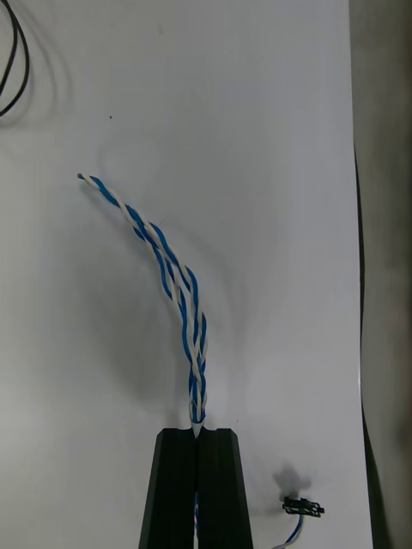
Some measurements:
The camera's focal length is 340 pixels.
The surface at (316, 235) — depth? Answer in millimetres. Reply in plain English.
Answer:
Along the camera's viewing axis, the surface at (316, 235) is 103 mm out.
For the log: distance between the surface at (363, 230) and the surface at (188, 145)? Answer in millimetres. Reply in plain English.
Answer:
The distance from the surface at (363, 230) to the surface at (188, 145) is 59 mm.
farther from camera: the surface at (112, 431) than the surface at (328, 520)?
Answer:
no
Camera-to-surface at (177, 262) range? Answer in millimetres. Reply in plain English.
Answer:
From the look of it, the surface at (177, 262) is 101 mm from the camera.
